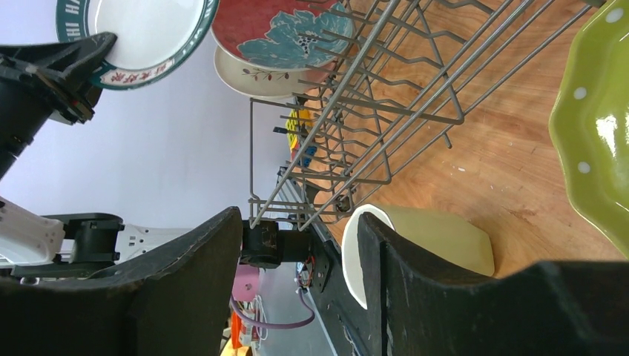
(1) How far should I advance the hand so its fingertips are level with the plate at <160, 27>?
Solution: 25.8 centimeters
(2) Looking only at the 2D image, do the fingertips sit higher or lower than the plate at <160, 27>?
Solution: Lower
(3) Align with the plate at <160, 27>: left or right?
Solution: Left
